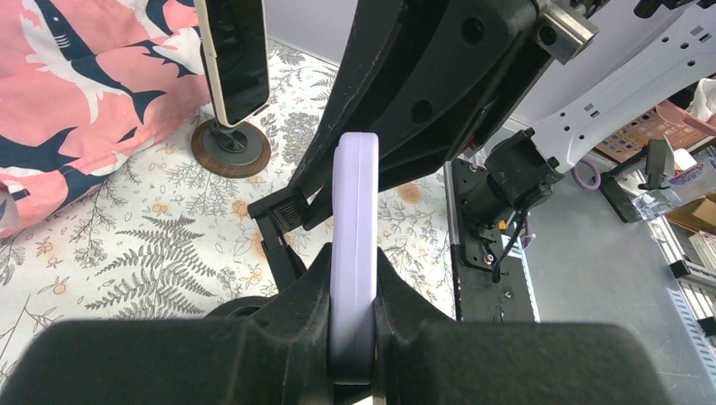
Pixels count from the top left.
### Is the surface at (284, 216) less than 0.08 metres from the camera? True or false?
False.

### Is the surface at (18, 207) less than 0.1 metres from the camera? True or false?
False.

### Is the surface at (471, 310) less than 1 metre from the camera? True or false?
True.

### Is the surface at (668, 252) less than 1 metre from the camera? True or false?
True.

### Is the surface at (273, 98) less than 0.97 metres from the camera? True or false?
True.

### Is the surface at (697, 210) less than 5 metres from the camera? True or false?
True.

